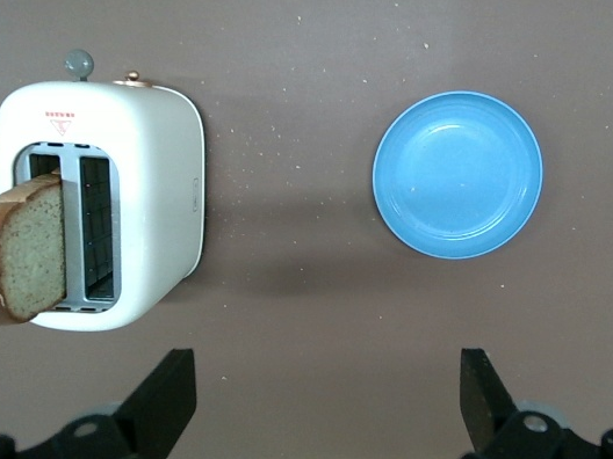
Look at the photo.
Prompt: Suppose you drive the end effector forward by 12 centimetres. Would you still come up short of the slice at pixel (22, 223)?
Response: yes

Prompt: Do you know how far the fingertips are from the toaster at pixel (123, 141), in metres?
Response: Distance is 0.297 metres.

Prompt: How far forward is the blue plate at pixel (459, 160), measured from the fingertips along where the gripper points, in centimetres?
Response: It's 38.0 centimetres.

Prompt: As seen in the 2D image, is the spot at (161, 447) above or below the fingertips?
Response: The spot at (161, 447) appears below the fingertips in the 2D image.

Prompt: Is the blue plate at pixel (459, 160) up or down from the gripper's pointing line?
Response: Go up.

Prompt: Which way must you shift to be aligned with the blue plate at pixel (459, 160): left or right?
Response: The blue plate at pixel (459, 160)? right.

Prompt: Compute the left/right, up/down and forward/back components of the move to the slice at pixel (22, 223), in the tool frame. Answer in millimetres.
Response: It's 243 millimetres left, 21 millimetres up and 175 millimetres forward.

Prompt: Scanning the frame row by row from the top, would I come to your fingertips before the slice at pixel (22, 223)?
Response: No.

